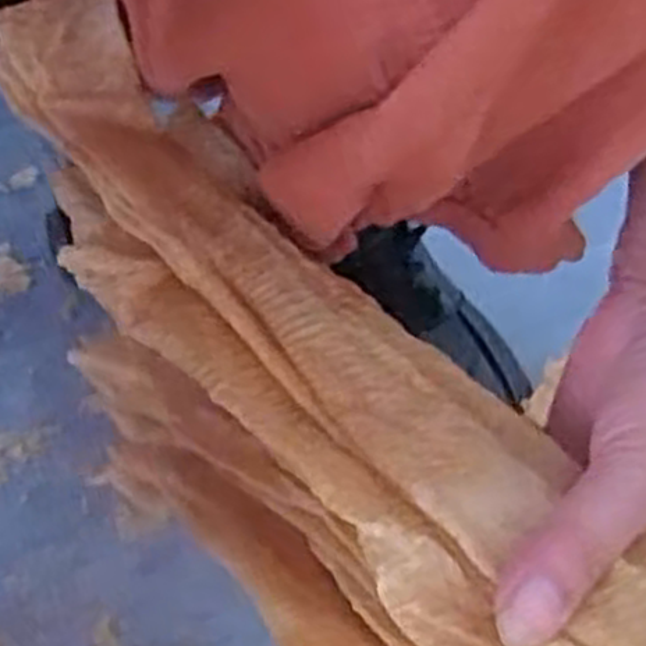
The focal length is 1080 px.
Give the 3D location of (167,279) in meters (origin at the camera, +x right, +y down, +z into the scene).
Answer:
(-0.051, -0.014, 0.367)

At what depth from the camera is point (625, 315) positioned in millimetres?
319

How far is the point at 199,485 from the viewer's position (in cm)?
39.1

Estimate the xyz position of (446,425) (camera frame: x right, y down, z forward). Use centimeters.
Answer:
(3.7, 3.1, 31.9)

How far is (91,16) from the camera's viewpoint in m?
0.38

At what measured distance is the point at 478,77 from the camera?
0.743 feet

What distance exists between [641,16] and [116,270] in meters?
0.21

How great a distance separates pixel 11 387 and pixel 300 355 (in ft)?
0.95

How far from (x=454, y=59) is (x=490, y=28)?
11 millimetres

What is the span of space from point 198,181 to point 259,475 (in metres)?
0.10

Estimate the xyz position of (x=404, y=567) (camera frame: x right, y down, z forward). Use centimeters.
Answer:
(2.2, 6.5, 28.6)

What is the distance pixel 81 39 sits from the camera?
387 mm

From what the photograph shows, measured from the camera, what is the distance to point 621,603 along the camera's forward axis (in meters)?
0.27

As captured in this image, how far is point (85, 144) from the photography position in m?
0.38

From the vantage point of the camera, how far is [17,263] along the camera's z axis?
0.63m

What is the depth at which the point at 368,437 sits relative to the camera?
1.056 ft

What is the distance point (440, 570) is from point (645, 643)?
0.06m
